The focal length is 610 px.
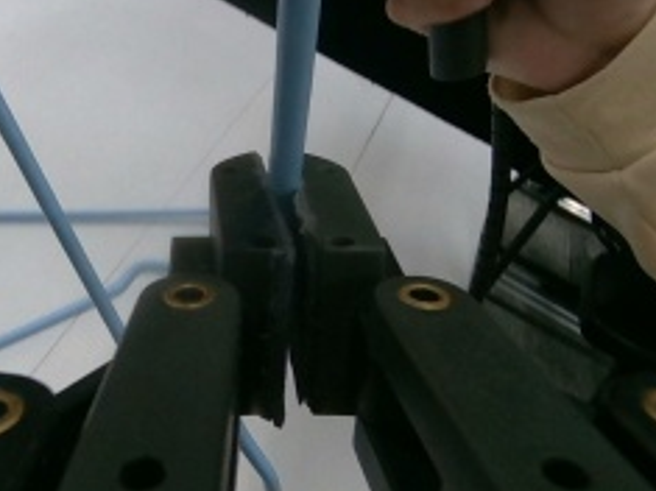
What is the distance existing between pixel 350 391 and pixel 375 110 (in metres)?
0.441

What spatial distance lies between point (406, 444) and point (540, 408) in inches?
0.81

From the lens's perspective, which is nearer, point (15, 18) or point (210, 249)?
point (210, 249)

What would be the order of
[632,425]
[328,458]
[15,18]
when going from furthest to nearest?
[15,18], [328,458], [632,425]

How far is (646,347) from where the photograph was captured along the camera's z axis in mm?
390

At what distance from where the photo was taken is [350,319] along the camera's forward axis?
0.091 meters

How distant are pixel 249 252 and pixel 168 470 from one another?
0.040 meters

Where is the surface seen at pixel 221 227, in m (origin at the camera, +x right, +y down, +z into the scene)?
(-0.017, -0.003, 0.094)

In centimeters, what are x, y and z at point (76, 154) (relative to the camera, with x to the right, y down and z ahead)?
(-15.4, -5.6, 35.4)

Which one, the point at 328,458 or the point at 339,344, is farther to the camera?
the point at 328,458

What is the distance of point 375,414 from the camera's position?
0.086m

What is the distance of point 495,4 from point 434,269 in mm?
195

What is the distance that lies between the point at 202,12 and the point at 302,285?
46.1cm

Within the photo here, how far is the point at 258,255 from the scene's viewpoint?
0.288 feet

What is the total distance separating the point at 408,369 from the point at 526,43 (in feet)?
0.803

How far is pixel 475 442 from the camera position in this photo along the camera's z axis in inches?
2.34

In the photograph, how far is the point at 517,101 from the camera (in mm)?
303

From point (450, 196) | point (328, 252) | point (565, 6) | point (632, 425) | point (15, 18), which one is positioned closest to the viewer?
point (632, 425)

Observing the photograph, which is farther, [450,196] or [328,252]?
[450,196]

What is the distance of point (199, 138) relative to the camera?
0.409 meters

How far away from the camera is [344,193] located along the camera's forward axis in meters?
0.107

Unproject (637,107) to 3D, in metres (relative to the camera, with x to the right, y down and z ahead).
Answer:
(0.133, -0.060, 0.290)

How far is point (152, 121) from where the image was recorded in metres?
0.399
